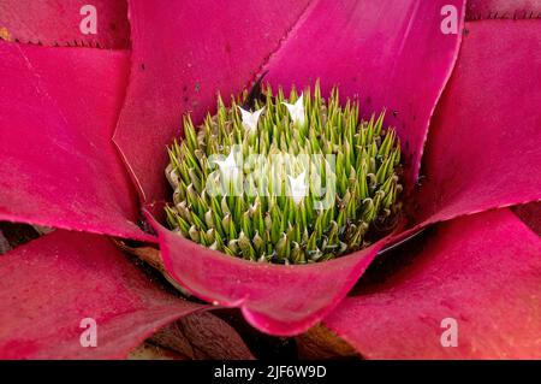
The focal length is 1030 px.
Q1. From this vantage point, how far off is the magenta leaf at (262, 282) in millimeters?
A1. 283 millimetres.

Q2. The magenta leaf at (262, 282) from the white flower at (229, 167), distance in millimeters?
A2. 83 millimetres.

